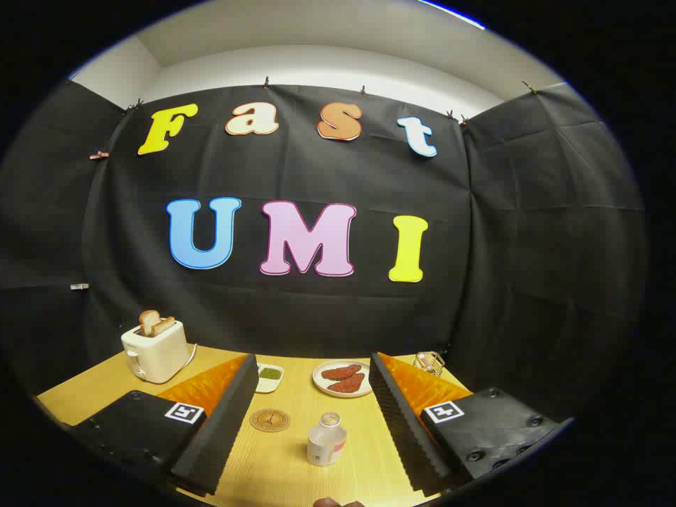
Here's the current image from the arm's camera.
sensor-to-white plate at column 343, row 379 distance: 575 millimeters.
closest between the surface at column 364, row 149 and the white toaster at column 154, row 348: The white toaster at column 154, row 348.
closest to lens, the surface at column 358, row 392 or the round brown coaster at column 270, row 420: The round brown coaster at column 270, row 420.
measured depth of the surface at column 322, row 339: 823 millimeters.
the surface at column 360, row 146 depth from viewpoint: 881 millimeters.
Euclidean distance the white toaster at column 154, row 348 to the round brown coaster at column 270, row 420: 345 millimeters.
